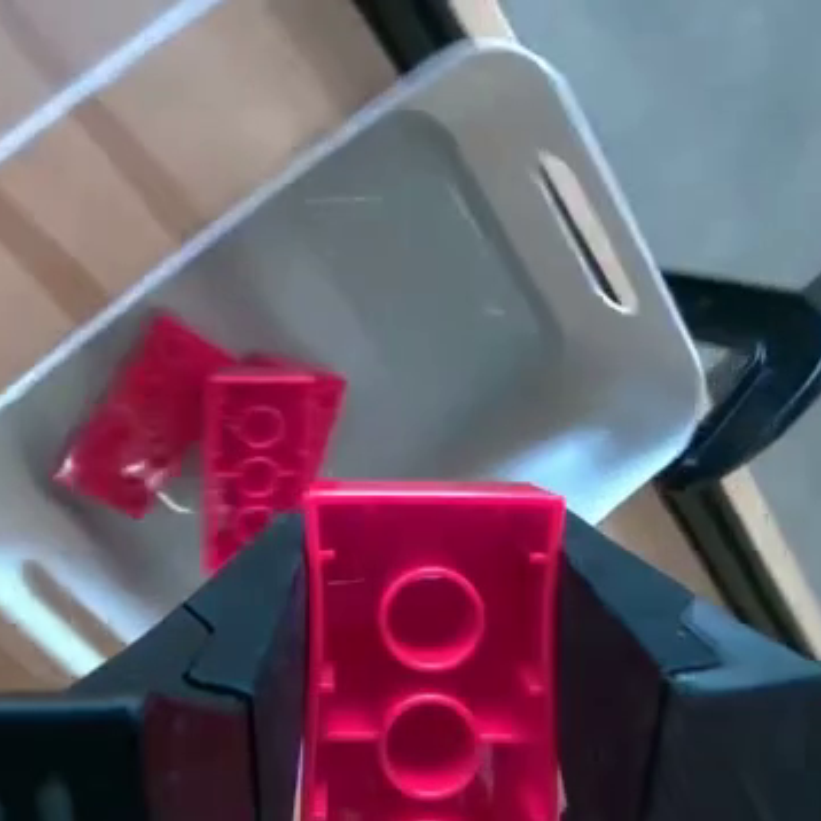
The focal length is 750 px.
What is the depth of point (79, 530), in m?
0.267
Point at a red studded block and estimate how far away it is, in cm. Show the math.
Pixel: (260, 400)
Edge pixels: (204, 468), (309, 472)
Span in the image = √((309 - 204)² + (472 - 468)²) = 105 px
True span ≈ 3.2 cm
Distance from the camera = focal length · true span / span in the image = 750 · 3.2 / 105 = 22.9 cm
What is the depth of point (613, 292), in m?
0.238
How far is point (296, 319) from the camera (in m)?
0.268
